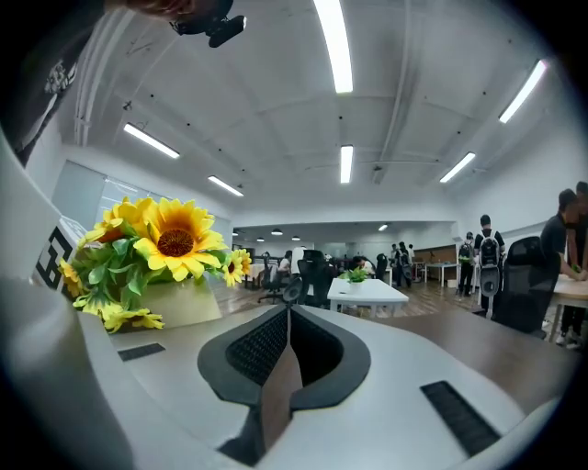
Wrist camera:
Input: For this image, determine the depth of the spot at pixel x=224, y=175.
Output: roughly 3.76 meters
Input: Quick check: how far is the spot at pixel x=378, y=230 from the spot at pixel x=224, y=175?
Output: roughly 5.42 meters
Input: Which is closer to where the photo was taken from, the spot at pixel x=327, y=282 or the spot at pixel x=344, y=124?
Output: the spot at pixel x=327, y=282
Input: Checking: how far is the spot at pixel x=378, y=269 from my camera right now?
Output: roughly 2.57 meters
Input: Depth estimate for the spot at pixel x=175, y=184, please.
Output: roughly 2.88 meters
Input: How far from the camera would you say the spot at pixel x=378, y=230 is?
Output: roughly 4.48 meters
